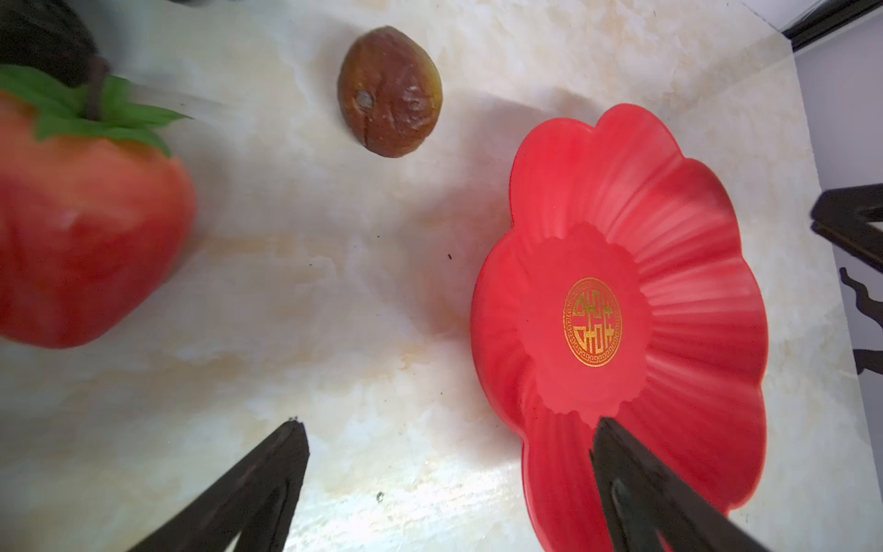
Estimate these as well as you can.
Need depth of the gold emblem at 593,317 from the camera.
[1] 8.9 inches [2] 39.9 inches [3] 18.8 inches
1
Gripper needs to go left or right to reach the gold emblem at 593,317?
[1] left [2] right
2
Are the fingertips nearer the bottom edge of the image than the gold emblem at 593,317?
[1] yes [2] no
1
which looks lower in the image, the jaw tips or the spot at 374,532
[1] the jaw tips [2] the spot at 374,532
2
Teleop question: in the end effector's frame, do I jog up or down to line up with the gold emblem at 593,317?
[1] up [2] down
2
